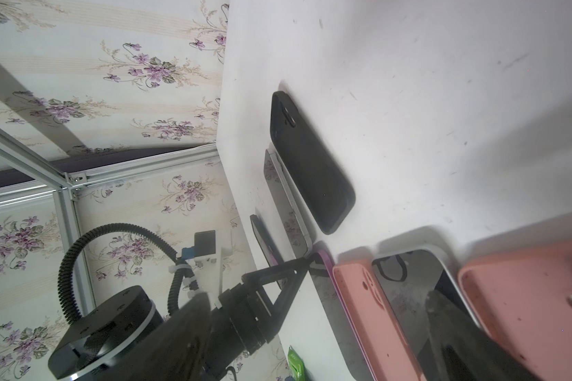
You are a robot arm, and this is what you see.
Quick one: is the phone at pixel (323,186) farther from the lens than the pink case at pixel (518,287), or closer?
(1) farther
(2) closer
1
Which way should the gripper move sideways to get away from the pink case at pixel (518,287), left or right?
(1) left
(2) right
1
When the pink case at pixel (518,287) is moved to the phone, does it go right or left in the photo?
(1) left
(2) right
1
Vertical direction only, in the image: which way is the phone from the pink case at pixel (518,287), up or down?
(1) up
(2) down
1
